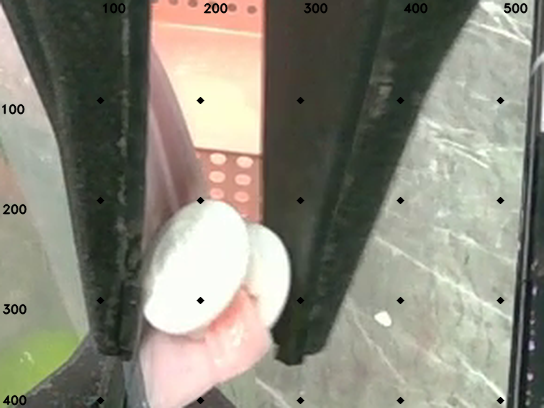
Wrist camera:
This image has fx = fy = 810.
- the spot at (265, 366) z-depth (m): 0.449
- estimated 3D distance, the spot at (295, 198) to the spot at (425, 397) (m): 0.377
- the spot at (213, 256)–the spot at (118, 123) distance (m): 0.020
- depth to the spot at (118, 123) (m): 0.074
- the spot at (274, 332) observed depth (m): 0.099
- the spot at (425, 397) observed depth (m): 0.447
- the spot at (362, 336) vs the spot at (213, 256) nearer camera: spot at (213, 256)
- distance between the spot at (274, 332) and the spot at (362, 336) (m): 0.376
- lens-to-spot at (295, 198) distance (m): 0.093
